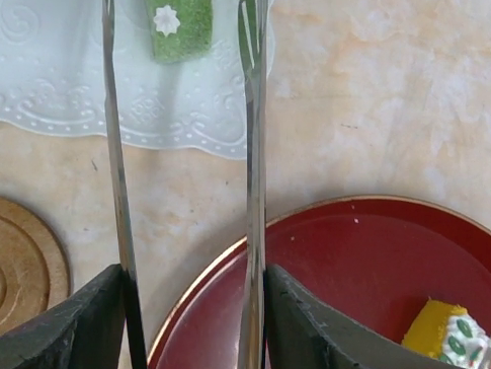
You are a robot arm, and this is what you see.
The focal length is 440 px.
If the yellow wedge slid steadily rightward across the picture while the green sweet stayed put, would their side-to-side gap shrink at first? no
If every pixel's x is replaced by image width minus x, does the yellow wedge then sit to the left or right of the green sweet? left
